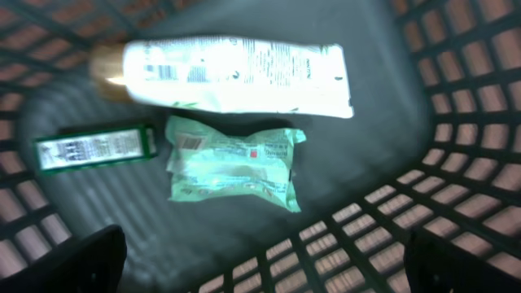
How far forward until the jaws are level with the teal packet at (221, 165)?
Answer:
I'd say 0.122 m.
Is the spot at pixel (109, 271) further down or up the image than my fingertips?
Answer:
In the image, the spot at pixel (109, 271) appears further down.
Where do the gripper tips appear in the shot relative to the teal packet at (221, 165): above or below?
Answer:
In the shot, the gripper tips are below the teal packet at (221, 165).
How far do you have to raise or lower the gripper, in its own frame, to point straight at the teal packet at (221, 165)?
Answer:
Move 0.040 m down.
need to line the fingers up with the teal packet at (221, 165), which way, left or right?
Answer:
That's left.
